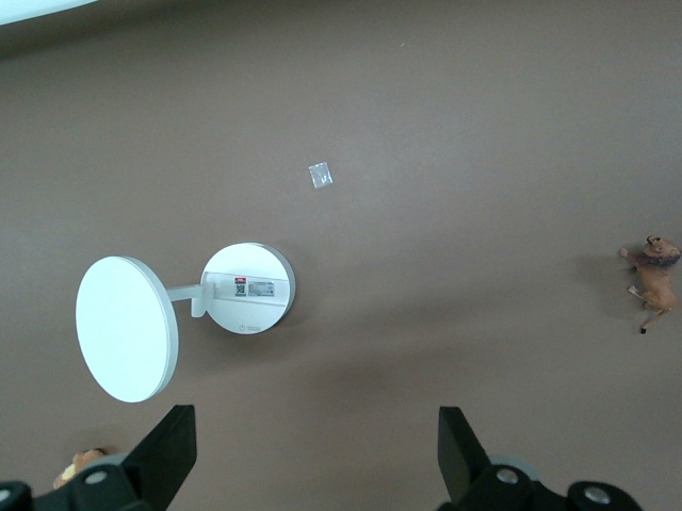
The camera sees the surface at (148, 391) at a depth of 318 mm.
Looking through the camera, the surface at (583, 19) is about 497 mm away.
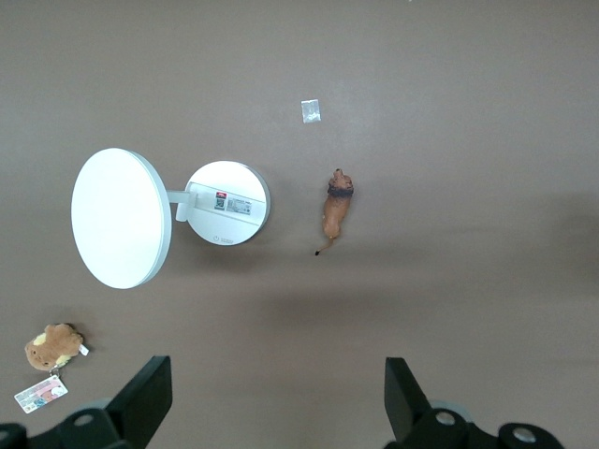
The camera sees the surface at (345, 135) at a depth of 506 mm.
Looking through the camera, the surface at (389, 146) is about 505 mm away.
